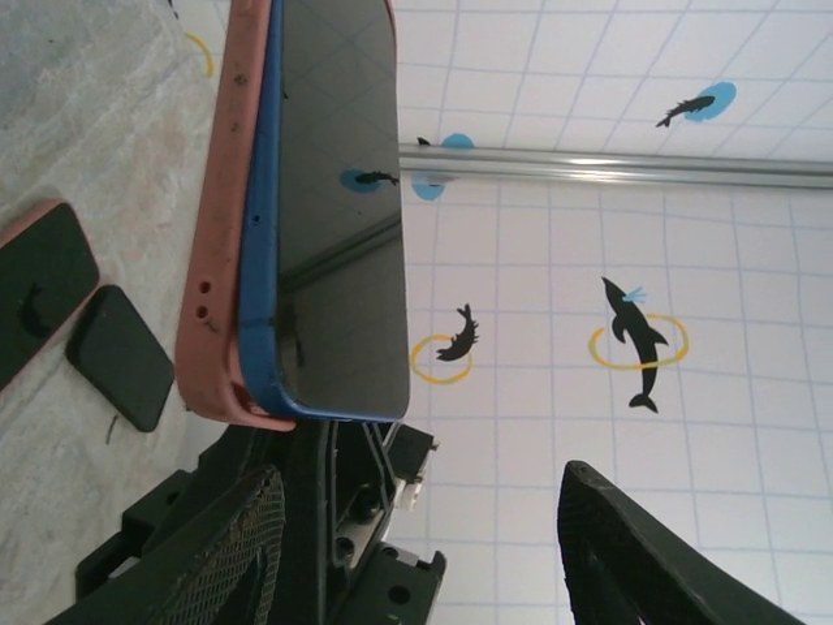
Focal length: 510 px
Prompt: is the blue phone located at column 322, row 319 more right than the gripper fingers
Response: Nope.

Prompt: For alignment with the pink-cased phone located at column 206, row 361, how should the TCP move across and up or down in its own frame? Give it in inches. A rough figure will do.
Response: Left 1 inch and up 1 inch.

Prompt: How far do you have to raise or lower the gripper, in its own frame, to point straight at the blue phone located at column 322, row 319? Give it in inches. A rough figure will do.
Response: You'd move 1 inch up.

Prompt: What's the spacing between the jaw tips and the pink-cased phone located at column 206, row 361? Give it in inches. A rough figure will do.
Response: 2 inches.

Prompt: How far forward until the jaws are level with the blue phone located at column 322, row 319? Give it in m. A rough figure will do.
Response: 0.02 meters.

